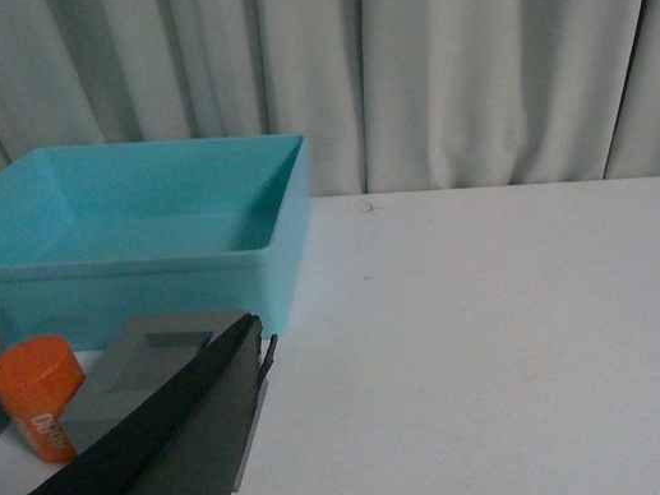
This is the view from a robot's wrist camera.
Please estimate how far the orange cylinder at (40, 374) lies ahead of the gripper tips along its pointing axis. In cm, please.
15.2 centimetres.
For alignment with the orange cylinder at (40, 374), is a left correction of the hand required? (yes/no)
Yes.
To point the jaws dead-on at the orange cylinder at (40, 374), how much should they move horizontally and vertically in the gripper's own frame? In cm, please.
Left 24.6 centimetres, down 19.0 centimetres.
